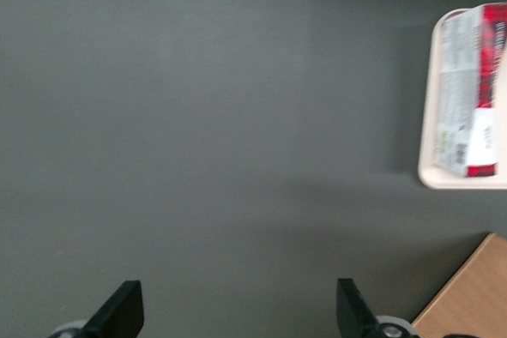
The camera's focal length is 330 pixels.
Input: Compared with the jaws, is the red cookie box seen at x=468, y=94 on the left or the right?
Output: right
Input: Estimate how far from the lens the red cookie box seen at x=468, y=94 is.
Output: approx. 0.42 metres
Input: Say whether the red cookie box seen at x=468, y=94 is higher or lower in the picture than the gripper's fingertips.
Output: higher
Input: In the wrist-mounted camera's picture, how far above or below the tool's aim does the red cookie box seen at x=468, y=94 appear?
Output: up by 0.11 metres
